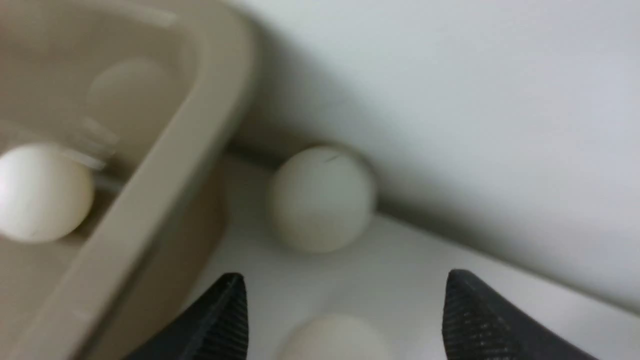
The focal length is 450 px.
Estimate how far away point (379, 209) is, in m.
0.202
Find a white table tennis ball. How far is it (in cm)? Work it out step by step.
Pixel: (45, 180)
Edges: (47, 144), (47, 241)
Span in pixels = 241 − 144 = 97 px
True span ≈ 4.1 cm
Distance from the camera = focal length × true span / span in pixels = 450 × 4.1 / 97 = 19.0 cm
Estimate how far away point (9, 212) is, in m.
0.182
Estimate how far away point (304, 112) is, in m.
0.163
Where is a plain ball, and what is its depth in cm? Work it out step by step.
Pixel: (336, 336)
Edges: (290, 337), (382, 337)
Span in pixels = 382 − 290 = 92 px
True span ≈ 3.5 cm
Distance from the camera = focal length × true span / span in pixels = 450 × 3.5 / 92 = 17.1 cm
